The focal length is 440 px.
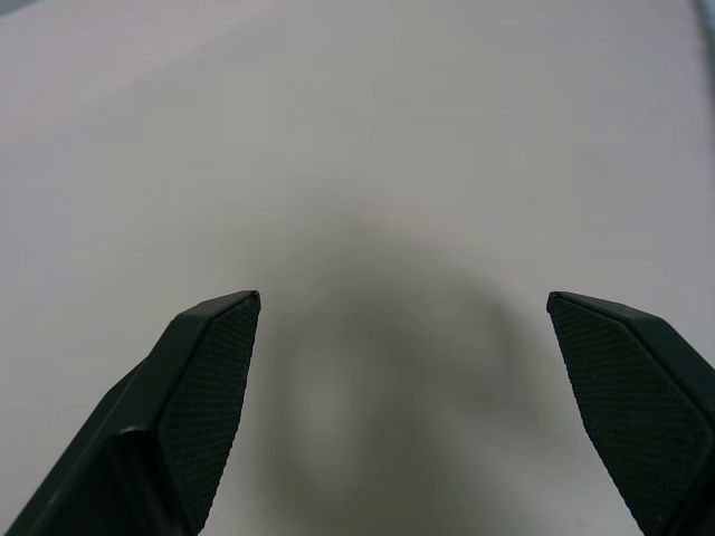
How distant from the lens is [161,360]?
0.216ft

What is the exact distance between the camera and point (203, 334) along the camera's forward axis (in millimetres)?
71

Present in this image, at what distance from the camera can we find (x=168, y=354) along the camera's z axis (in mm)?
67

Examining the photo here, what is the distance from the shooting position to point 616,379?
0.075 metres

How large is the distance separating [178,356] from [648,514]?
7.5 centimetres

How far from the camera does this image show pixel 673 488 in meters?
0.062

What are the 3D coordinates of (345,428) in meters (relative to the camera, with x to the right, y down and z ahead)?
(-0.003, 0.045, 0.124)

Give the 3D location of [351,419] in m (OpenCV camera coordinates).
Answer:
(-0.002, 0.043, 0.126)

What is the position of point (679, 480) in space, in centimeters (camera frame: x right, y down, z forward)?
(4.5, 3.0, 6.1)

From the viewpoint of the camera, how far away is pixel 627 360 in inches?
2.85

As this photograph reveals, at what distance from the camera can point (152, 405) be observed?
5.8 cm

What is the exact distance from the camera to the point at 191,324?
7.4cm

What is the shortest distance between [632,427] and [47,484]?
8.5 cm

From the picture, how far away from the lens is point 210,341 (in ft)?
0.239

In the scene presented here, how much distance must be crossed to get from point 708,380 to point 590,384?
24 mm
